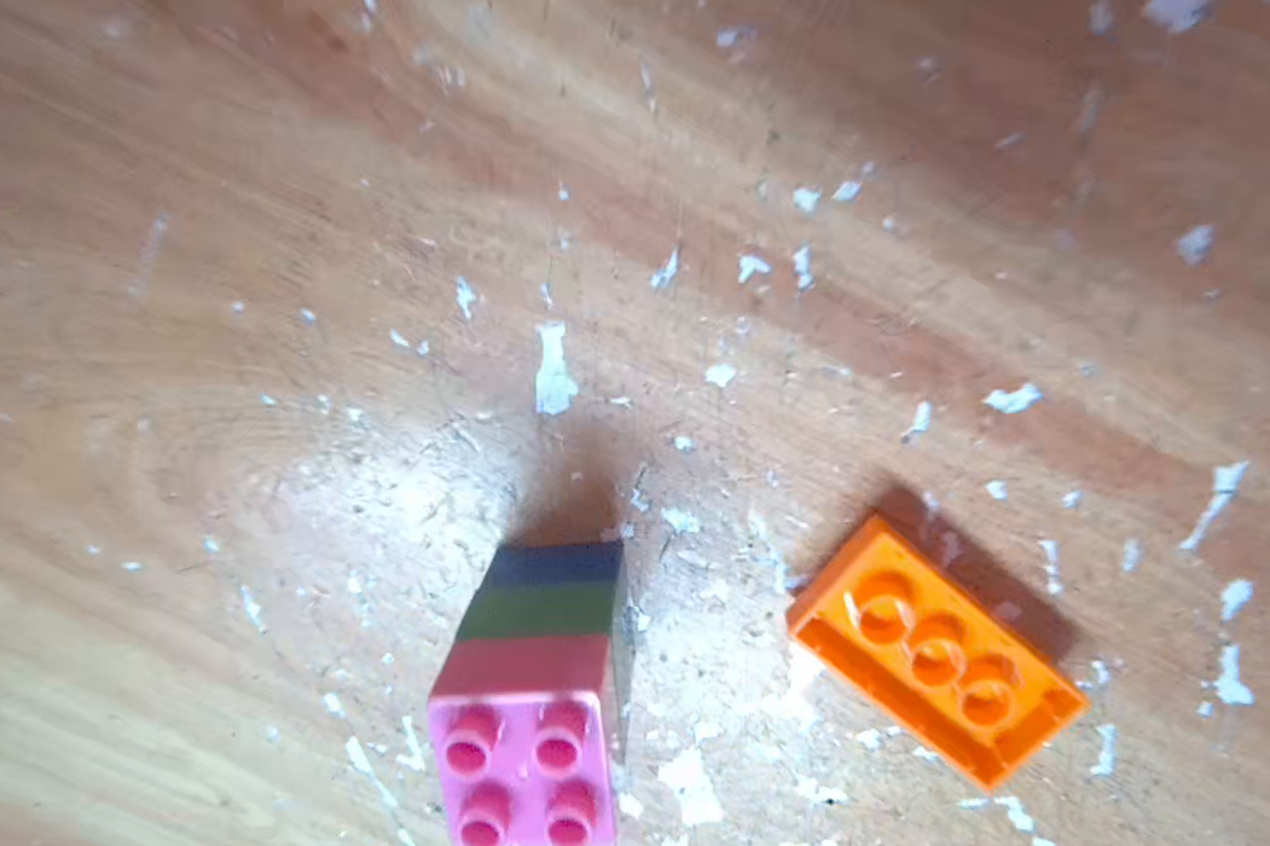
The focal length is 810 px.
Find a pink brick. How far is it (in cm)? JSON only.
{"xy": [518, 710], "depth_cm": 14.5}
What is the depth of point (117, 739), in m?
0.226
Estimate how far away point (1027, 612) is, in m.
0.197
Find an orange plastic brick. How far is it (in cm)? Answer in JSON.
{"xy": [905, 635], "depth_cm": 18.6}
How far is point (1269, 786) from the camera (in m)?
0.208
